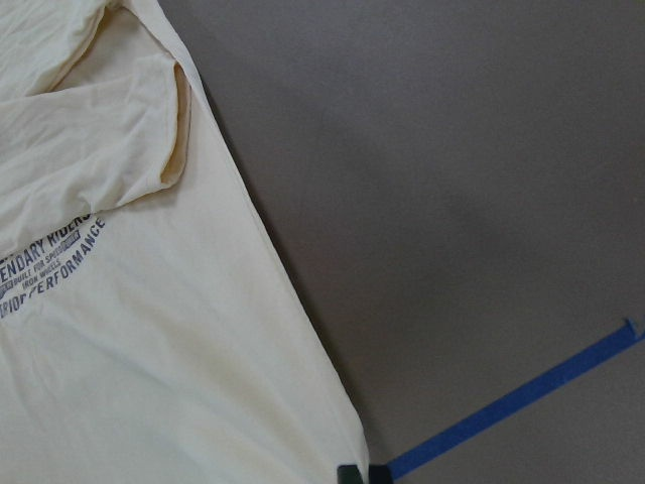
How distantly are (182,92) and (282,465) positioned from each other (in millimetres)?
247

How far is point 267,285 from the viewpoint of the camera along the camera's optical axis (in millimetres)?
285

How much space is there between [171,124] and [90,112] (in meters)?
0.07

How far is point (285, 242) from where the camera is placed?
0.966ft

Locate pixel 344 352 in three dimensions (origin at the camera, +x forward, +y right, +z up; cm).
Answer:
(27.9, 1.2, -6.7)

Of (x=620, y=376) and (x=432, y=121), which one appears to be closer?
(x=620, y=376)

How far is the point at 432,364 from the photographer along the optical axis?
264 millimetres

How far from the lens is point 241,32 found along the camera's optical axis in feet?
1.04

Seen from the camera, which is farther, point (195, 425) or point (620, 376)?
point (195, 425)

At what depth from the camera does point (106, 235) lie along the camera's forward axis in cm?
32.7

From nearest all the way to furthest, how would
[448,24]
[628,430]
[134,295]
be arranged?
[628,430] < [448,24] < [134,295]

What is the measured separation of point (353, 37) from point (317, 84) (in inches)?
1.42

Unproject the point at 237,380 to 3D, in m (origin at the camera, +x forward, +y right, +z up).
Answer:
(0.275, -0.051, -0.083)

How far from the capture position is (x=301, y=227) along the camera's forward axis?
0.961 feet

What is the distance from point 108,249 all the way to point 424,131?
0.747ft

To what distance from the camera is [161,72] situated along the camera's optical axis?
1.082 ft

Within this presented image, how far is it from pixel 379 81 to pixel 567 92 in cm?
10.6

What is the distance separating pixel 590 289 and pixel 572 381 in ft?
0.16

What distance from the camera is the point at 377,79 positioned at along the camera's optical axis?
0.29m

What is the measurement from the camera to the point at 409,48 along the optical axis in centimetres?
28.4

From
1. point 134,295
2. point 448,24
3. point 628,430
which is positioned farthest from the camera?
point 134,295

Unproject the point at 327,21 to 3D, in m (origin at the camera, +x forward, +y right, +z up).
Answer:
(0.300, 0.002, 0.141)

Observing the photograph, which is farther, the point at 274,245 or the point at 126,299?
the point at 126,299
